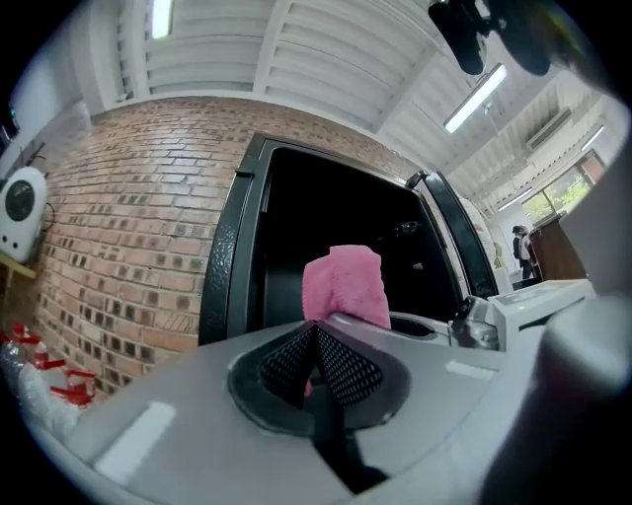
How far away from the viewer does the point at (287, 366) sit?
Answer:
76 millimeters
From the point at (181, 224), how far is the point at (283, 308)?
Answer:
465 millimeters
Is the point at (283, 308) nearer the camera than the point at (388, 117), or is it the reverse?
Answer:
The point at (283, 308)
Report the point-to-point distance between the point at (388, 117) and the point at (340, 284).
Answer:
2354 millimeters
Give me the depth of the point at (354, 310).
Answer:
117 millimeters
